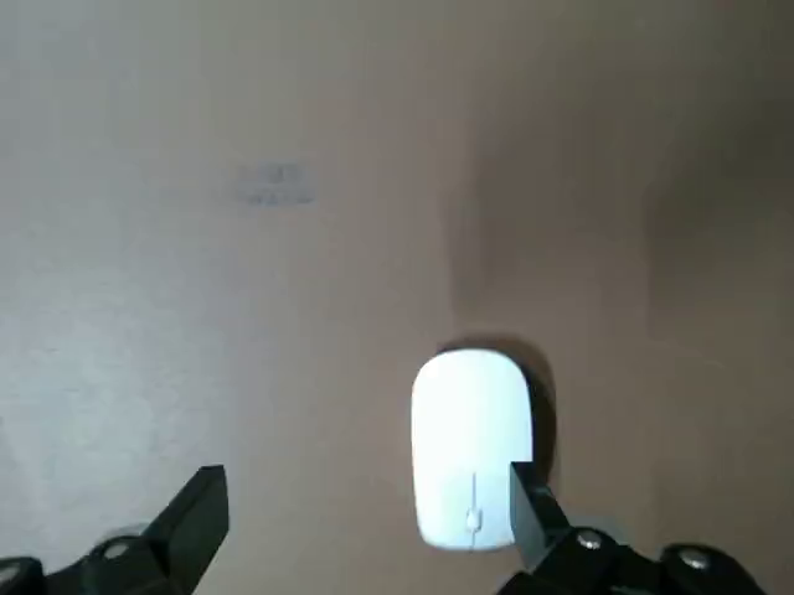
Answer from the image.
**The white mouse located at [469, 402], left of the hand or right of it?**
right

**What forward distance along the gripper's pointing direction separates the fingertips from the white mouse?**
about 76 mm

